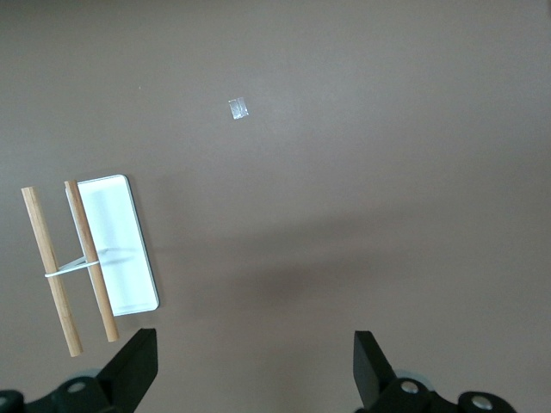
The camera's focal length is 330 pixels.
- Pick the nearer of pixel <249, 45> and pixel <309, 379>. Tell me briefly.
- Closer: pixel <249, 45>
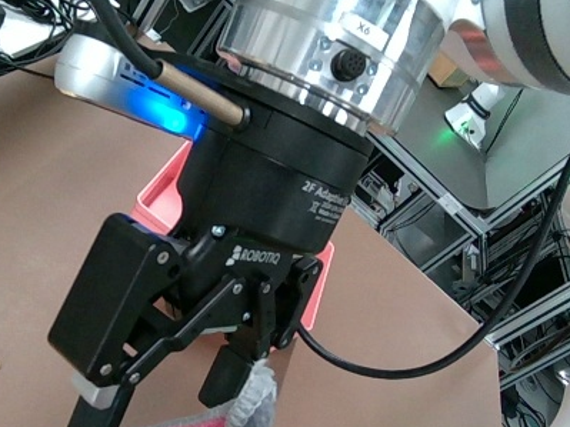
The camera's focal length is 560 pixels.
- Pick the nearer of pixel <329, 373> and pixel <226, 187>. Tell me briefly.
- Closer: pixel <226, 187>
